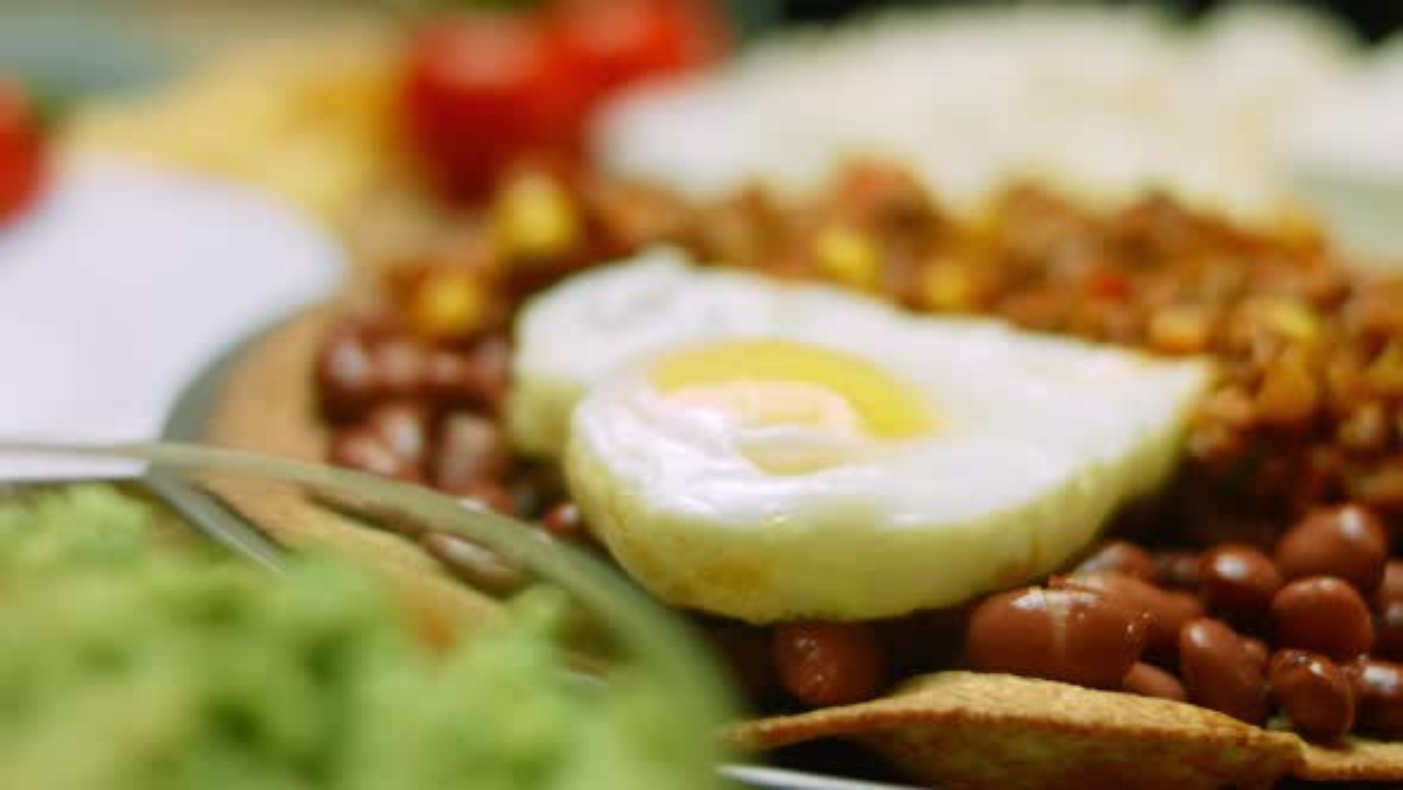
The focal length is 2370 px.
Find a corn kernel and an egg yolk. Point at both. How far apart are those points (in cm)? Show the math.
Corn kernel: pixel (536, 220), depth: about 34.9 cm
Egg yolk: pixel (795, 389), depth: about 27.5 cm
Gap across the image: about 4.3 cm
Depth gap = 34.9 - 27.5 = 7.4 cm
Straight-line distance = sqrt(gap across the image^2 + depth gap^2) = sqrt(4.3^2 + 7.4^2) = 8.6 cm
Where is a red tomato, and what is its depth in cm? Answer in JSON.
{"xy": [486, 98], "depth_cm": 56.6}
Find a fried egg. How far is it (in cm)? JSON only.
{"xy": [828, 439], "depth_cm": 26.9}
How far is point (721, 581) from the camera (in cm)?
26.2
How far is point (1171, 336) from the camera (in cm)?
30.9
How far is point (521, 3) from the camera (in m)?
0.655
